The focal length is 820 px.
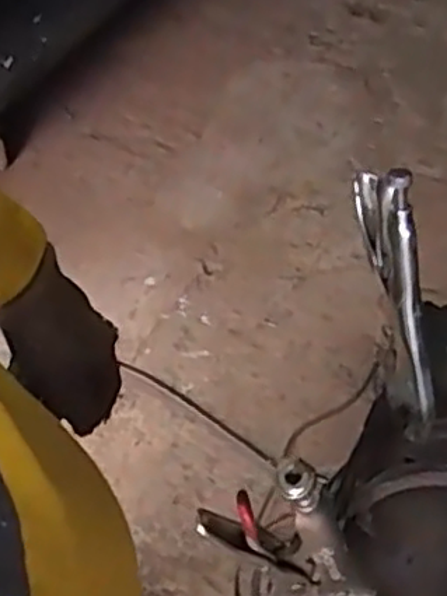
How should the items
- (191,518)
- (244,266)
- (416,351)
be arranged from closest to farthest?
(416,351) → (191,518) → (244,266)

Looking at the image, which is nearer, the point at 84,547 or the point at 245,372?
the point at 84,547

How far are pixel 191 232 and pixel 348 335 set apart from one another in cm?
42.7

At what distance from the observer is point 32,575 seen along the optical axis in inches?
11.97

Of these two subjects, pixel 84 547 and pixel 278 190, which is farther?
pixel 278 190

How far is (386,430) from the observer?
0.54 metres

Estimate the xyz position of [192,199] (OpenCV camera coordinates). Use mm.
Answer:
(-71, -230, 1922)

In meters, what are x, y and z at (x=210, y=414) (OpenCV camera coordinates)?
(-0.023, 0.218, 1.549)

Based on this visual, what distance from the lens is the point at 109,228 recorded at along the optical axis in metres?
1.89

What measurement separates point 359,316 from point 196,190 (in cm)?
51.8

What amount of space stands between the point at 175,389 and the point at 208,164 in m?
0.65

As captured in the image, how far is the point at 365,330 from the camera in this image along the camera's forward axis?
5.495ft

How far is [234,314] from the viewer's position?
168.9cm

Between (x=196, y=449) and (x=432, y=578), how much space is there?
1.04 metres

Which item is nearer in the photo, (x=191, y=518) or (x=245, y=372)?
(x=191, y=518)

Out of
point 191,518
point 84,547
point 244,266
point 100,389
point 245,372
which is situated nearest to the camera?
point 84,547

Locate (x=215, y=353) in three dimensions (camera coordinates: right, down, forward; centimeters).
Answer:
(-1.6, 11.0, 164.4)

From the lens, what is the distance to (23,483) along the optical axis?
1.021 feet

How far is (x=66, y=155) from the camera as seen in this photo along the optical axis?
2000mm

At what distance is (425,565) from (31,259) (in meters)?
0.31

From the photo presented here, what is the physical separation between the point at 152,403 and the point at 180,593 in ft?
1.19

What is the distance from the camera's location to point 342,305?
5.660 ft

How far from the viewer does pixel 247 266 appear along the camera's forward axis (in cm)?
180.9
